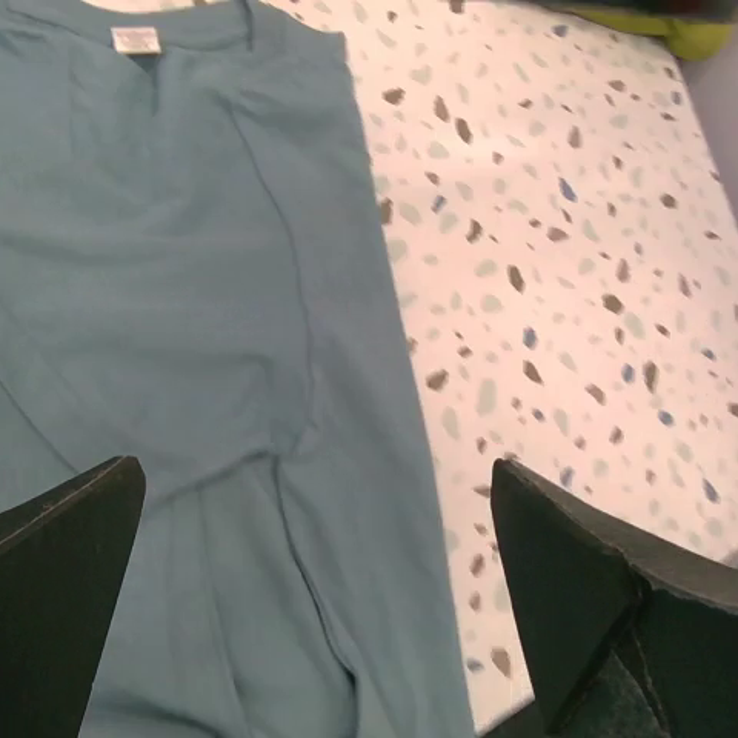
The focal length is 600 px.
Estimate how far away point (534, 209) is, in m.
0.465
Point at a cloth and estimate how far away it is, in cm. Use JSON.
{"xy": [134, 239], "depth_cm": 33.2}
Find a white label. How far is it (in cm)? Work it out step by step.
Location: (128, 39)
Edges: (114, 41), (157, 39)
Span in the image = √((157 − 114)² + (41 − 39)²) = 43 px
Actual span ≈ 2.5 cm
Distance = focal length × actual span / span in the image = 600 × 2.5 / 43 = 34.9 cm
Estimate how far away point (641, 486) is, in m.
0.459
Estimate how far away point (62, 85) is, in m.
0.332
